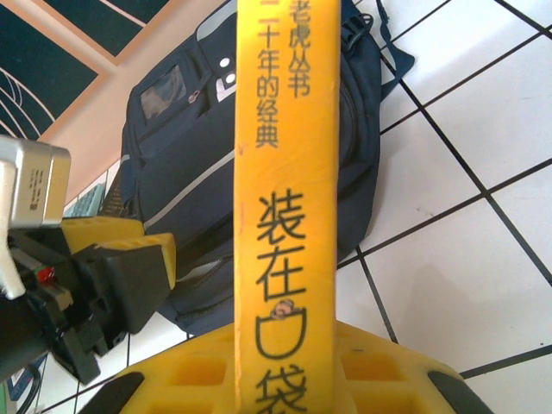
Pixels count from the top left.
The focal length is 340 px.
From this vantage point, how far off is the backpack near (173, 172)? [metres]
0.377 metres
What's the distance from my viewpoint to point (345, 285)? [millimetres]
271 millimetres
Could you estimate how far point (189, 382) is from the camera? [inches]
2.8 inches
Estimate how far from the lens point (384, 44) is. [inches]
14.0 inches
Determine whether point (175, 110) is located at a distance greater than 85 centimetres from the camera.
no
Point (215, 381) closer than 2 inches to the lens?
no
